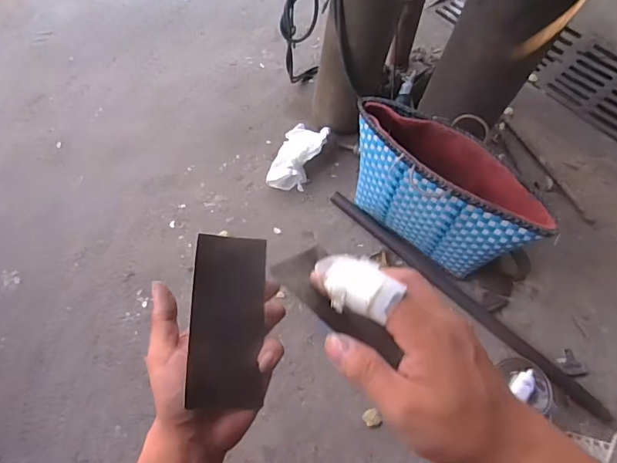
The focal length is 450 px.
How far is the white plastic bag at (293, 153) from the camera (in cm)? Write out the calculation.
Edge pixels: (310, 129), (280, 190)
Physical span ≈ 24.6 cm
Span in the image = √((310 - 280)² + (190 - 129)²) = 68 px
Distance from the camera = focal length × physical span / span in the image = 450 × 24.6 / 68 = 162.8 cm
